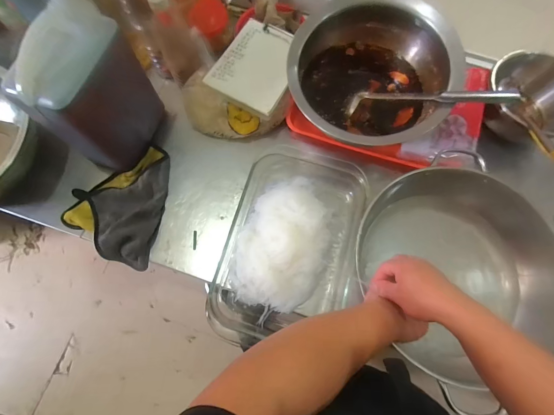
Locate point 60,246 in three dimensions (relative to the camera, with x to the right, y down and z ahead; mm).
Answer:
(-1005, 179, 1333)

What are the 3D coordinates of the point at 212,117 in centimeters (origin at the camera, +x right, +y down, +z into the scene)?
(-13.6, -19.0, 60.9)

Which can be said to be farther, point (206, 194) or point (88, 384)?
point (88, 384)

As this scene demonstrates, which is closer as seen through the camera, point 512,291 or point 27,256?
point 512,291

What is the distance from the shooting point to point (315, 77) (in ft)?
2.040

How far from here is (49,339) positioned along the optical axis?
48.67 inches

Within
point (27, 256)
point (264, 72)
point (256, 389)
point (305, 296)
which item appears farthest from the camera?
point (27, 256)

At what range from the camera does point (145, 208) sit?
591mm

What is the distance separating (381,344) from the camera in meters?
0.373

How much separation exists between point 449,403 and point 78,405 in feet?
4.667

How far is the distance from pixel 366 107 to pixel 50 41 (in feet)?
1.806

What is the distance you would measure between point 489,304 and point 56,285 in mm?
1612

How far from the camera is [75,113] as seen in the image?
1.449ft

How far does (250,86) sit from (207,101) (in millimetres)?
97

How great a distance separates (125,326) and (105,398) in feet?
0.941

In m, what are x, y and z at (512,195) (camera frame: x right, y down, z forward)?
(0.432, -0.022, 0.528)

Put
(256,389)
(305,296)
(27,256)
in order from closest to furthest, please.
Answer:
1. (256,389)
2. (305,296)
3. (27,256)

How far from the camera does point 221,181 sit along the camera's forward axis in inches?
25.33

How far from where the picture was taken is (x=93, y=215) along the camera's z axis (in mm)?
582

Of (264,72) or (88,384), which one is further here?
(88,384)

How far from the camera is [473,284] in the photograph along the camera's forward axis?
1.905 ft

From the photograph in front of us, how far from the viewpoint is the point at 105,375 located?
1224mm

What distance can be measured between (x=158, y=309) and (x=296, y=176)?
40.51 inches
